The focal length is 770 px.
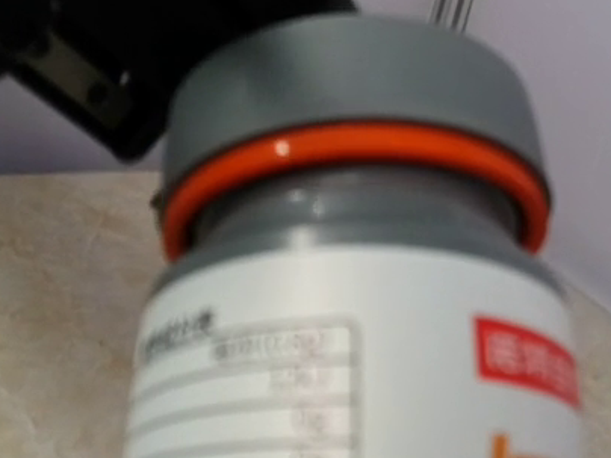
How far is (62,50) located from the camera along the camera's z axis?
16.5 cm

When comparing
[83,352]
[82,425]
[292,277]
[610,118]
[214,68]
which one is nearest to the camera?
[292,277]

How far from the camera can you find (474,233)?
0.074 m

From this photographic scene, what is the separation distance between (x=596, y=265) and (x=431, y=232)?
0.724m

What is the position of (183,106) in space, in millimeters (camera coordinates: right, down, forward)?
(-15, -15, 94)

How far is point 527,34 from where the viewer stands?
31.44 inches

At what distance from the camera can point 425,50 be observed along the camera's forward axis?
8.4 centimetres

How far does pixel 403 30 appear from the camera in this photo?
0.085m

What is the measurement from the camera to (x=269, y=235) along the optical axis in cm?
7.3

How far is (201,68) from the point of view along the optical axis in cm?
9.5

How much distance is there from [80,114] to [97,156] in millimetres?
617

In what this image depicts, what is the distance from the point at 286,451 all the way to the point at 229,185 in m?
0.032

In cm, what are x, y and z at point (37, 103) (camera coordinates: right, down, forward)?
(-25.7, -11.9, 71.3)

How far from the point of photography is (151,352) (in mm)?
78

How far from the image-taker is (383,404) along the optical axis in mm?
63

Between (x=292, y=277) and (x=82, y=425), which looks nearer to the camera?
(x=292, y=277)

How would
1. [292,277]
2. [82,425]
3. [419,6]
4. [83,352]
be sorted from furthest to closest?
[419,6] → [83,352] → [82,425] → [292,277]

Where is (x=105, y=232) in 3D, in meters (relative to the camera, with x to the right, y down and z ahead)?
(-0.166, 0.003, 0.631)

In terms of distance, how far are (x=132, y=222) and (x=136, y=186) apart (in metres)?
0.073

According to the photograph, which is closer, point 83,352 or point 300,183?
point 300,183

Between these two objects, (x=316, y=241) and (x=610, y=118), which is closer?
(x=316, y=241)

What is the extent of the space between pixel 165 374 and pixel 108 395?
16.00 inches
